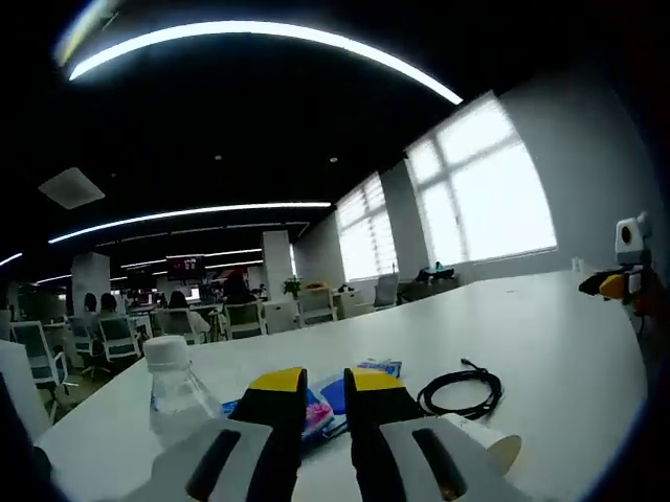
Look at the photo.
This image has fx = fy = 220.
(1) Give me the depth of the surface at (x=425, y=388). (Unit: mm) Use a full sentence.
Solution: The surface at (x=425, y=388) sits 294 millimetres from the camera.
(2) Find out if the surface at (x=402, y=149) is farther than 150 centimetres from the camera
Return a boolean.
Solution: True
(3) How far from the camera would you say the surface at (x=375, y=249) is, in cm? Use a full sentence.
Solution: From the lens, the surface at (x=375, y=249) is about 438.7 centimetres away.
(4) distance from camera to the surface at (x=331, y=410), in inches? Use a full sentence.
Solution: The z-distance from the camera to the surface at (x=331, y=410) is 8.8 inches.
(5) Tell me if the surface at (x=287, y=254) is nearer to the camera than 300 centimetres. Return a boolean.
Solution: False
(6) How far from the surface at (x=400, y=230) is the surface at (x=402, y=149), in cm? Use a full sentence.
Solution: The Euclidean distance from the surface at (x=402, y=149) to the surface at (x=400, y=230) measures 146.7 centimetres.
